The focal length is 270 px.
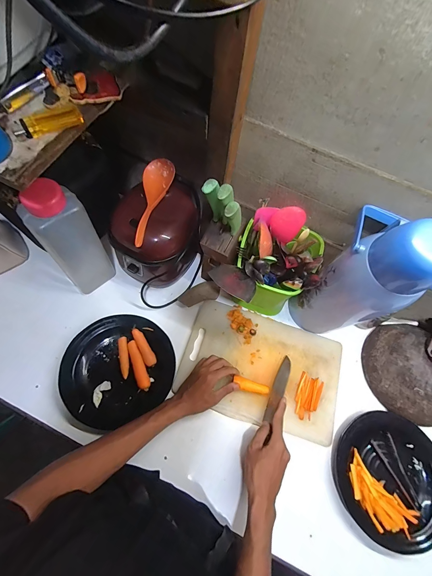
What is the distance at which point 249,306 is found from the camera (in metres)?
0.683

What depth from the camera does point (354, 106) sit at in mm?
368

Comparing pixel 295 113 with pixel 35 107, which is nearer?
pixel 35 107

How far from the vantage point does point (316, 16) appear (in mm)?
312

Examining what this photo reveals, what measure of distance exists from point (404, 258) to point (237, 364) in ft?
1.271

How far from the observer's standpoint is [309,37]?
0.329 metres

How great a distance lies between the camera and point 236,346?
0.630 m

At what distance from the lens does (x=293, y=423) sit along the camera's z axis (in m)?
0.574

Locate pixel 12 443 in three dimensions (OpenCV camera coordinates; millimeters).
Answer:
(-850, 647, 1139)

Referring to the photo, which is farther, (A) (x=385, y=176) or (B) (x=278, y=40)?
(A) (x=385, y=176)

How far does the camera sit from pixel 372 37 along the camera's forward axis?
1.001 ft

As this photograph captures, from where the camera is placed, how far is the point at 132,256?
577mm

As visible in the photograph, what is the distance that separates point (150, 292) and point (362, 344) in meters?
0.535

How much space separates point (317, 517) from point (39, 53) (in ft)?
2.903

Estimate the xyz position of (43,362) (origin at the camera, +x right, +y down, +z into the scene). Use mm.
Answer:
(-378, 164, 599)

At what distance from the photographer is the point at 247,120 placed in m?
0.446

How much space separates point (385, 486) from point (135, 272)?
2.220 feet

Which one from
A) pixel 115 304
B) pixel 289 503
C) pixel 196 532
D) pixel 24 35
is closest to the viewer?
pixel 24 35

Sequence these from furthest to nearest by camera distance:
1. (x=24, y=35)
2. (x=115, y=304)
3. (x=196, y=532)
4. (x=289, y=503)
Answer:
(x=115, y=304) → (x=289, y=503) → (x=196, y=532) → (x=24, y=35)

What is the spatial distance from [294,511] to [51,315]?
2.168 feet

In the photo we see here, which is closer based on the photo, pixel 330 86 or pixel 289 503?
pixel 330 86

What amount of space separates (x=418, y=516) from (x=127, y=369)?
63.1 centimetres

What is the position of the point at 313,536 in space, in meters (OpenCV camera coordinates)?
(0.181, 0.461, 0.507)
